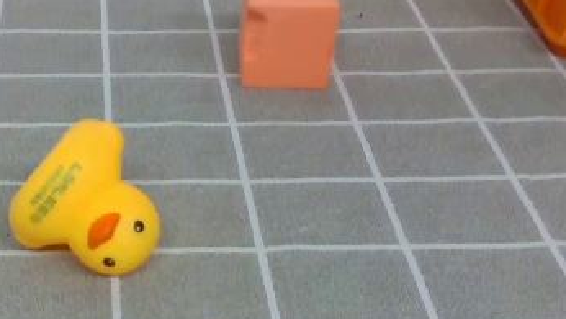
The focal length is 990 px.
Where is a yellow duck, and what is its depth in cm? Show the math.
Position in the image: (76, 202)
Opposite edges: (41, 162), (151, 253)
Size in pixels = sqrt((151 - 41)**2 + (253 - 162)**2) = 143 px
Physical size ~ 4.5 cm
Depth = focal length * physical size / size in pixels = 990 * 4.5 / 143 = 31.2 cm
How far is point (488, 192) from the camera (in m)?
0.359
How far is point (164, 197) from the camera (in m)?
0.354
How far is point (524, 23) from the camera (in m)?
0.460
